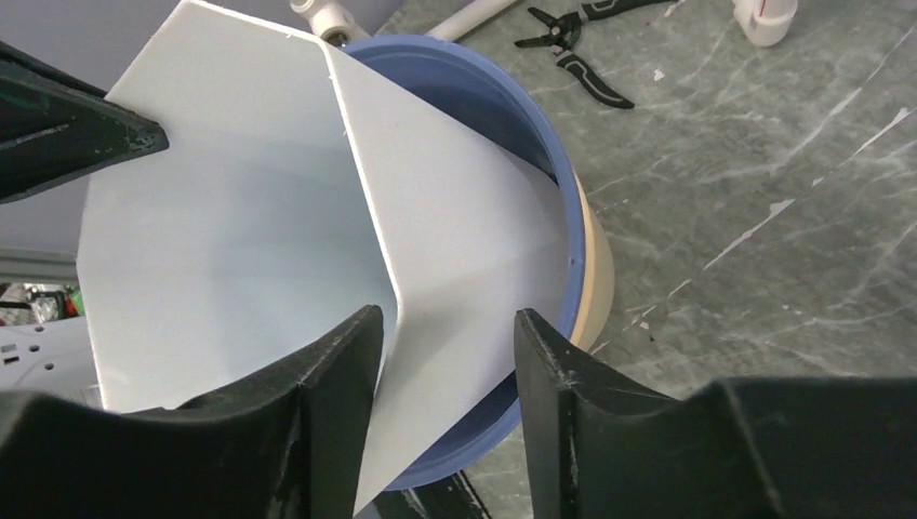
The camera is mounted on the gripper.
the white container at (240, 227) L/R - left
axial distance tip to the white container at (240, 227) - 102 millimeters
